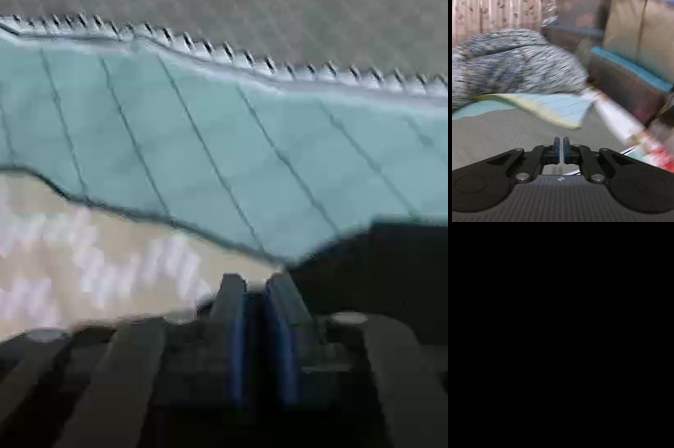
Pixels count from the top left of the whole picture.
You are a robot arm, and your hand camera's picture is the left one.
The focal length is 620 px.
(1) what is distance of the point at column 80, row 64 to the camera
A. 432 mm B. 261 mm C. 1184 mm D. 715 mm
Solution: B. 261 mm
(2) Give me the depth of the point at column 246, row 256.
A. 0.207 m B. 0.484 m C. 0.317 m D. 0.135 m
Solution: A. 0.207 m
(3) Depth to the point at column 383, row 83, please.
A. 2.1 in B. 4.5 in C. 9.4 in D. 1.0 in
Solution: C. 9.4 in
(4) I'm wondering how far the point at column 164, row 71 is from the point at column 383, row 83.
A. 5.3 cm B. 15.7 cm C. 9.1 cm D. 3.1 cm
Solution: C. 9.1 cm
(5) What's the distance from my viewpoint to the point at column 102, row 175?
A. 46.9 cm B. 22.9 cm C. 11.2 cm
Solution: B. 22.9 cm
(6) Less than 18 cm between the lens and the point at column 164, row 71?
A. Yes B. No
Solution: B. No
